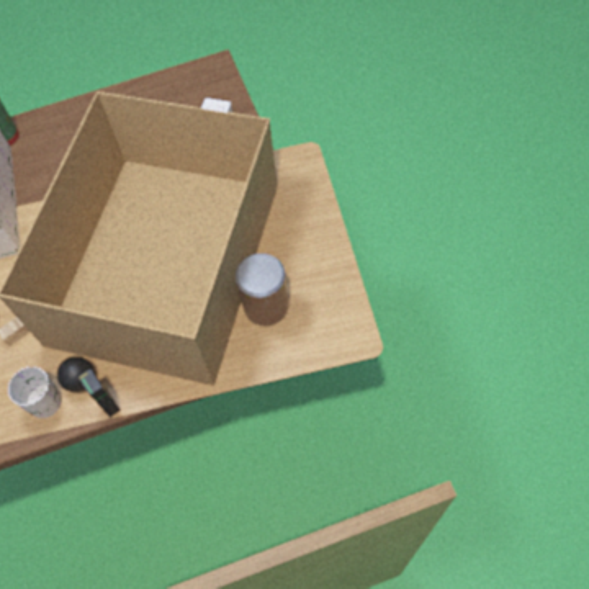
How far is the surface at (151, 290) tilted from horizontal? 0 degrees
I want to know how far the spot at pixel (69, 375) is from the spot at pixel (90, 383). 78 millimetres
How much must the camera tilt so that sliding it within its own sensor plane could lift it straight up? 62 degrees
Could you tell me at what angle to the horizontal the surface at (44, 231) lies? 90 degrees
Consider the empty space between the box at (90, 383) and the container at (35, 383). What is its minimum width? 55 millimetres
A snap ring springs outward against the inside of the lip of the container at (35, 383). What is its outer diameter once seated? 57 millimetres
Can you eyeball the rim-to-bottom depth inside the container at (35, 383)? 66 millimetres
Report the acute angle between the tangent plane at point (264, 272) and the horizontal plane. 0 degrees
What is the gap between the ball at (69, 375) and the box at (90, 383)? 18 millimetres
